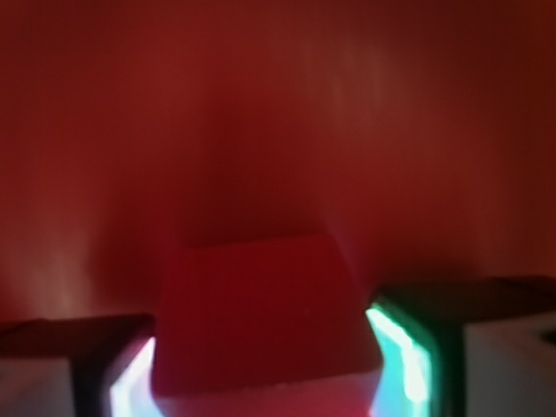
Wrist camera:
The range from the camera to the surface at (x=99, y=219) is 7cm.
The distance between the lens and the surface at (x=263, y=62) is 7cm.
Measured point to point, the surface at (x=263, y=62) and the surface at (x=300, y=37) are 1cm apart.
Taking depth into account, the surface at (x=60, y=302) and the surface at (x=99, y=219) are 3cm apart.
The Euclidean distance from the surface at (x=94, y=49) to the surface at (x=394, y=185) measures 7cm.
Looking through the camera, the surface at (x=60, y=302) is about 8cm away.
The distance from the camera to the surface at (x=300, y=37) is 7cm.
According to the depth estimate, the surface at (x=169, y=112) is 7cm from the camera.
